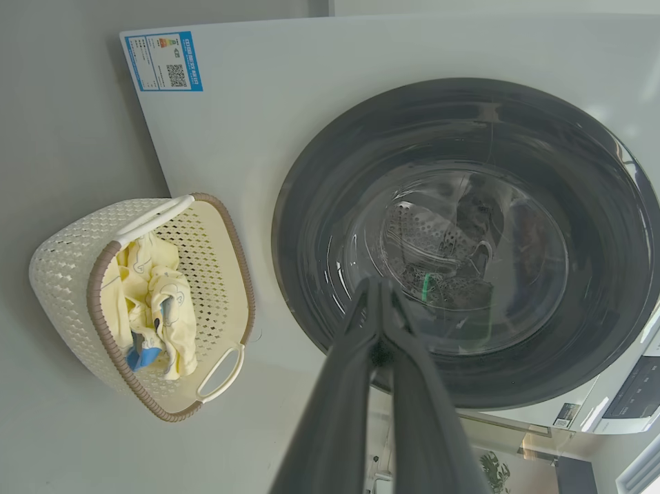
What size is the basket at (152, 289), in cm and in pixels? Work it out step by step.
Real size: about 30.5 cm
Edges: (104, 207), (215, 397)
Apparent size = sqrt((215 - 104)^2 + (397 - 207)^2) = 220 px
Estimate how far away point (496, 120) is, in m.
0.333
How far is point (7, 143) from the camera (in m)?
0.336
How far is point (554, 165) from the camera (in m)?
0.352
